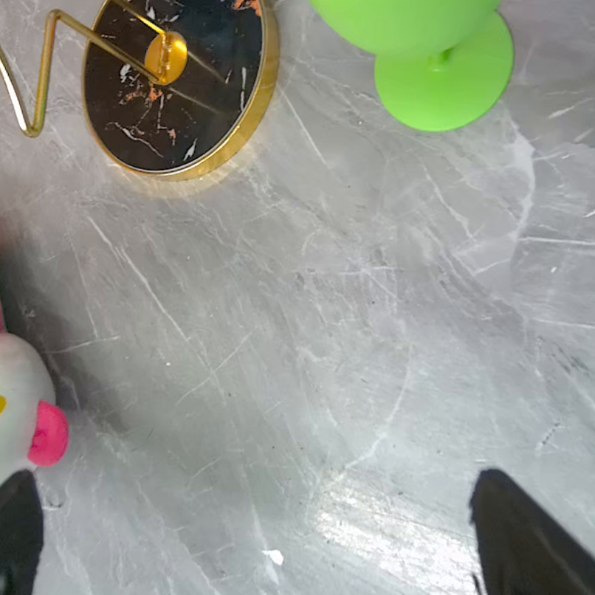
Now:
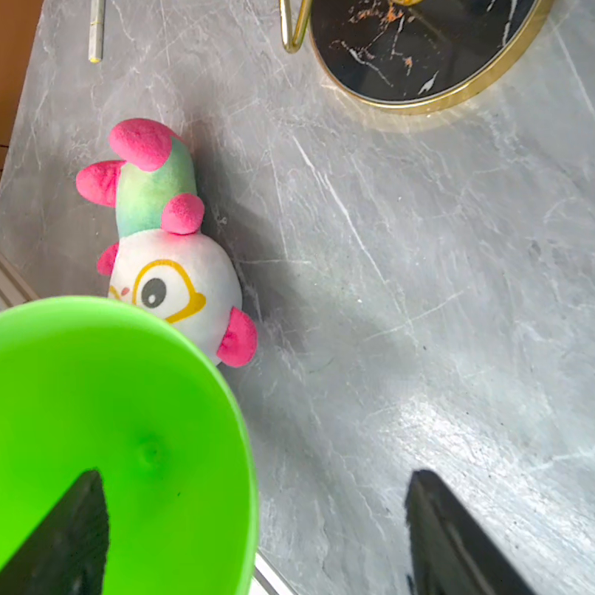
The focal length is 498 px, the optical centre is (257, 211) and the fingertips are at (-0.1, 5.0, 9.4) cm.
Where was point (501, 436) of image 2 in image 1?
[303, 461]
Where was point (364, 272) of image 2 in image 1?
[168, 334]
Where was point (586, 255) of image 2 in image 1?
[337, 276]
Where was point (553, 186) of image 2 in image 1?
[303, 222]
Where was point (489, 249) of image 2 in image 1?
[265, 287]
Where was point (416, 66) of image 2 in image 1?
[179, 136]
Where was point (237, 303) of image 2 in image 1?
[47, 397]
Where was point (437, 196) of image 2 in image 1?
[218, 249]
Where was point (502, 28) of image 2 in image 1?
[239, 96]
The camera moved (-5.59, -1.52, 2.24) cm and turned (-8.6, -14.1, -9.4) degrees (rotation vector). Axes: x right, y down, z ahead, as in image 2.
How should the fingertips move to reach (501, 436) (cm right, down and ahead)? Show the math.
Same point in image 1: (303, 461)
Lens distortion: small
With the camera's turn undone = (303, 461) rotated by (8.6, 14.1, 9.4) degrees = (389, 396)
Shift in x = 389 - 501 = -112 px
Pixels from centre = 389 - 257 = 132 px
Depth = (focal length * move right - pixels from centre * move ahead) / shift = (498 * (-5.59) - 132 * 2.24) / (-112) = (-2783.82 - 295.68) / (-112) = -3079.5 / (-112) = 27.5 cm
Right of the camera ≈ 13.5 cm
Down from the camera ≈ 11.7 cm
Offset = (right, down, depth) - fingertips = (13.5, 11.7, 27.5) - (-0.1, 5.0, 9.4) = (13.6, 6.7, 18.1) cm
If I closed now, would that point be between the fingertips? no
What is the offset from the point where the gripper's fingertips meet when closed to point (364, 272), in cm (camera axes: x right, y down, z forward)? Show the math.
Same point in image 1: (168, 334)
Lens distortion: small
With the camera's turn undone = (168, 334) rotated by (8.6, 14.1, 9.4) degrees = (280, 250)
Shift in x = 280 - 364 = -84 px
Pixels from centre = 280 - 257 = 23 px
Depth = (focal length * move right - pixels from centre * move ahead) / shift = (498 * (-5.59) - 23 * 2.24) / (-84) = (-2783.82 - 51.52) / (-84) = -2835.34 / (-84) = 33.8 cm
Right of the camera ≈ 7.3 cm
Down from the camera ≈ 3.8 cm
Offset = (right, down, depth) - fingertips = (7.3, 3.8, 33.8) - (-0.1, 5.0, 9.4) = (7.4, -1.2, 24.4) cm
If I closed now, would that point be between the fingertips? no
